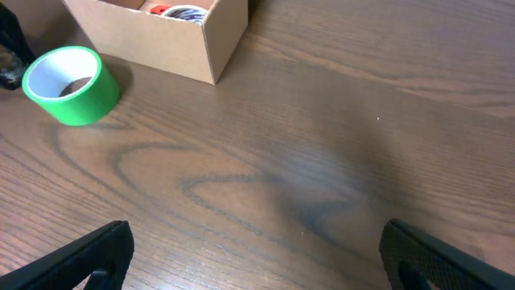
<question>On which side, left or right, of the fingers is the green roll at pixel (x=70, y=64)?
A: left B: right</question>
<answer>A</answer>
<question>how far ahead of the gripper tips is the green roll along its axis
A: 9.6 cm B: 27.7 cm C: 16.3 cm D: 5.7 cm</question>
<answer>B</answer>
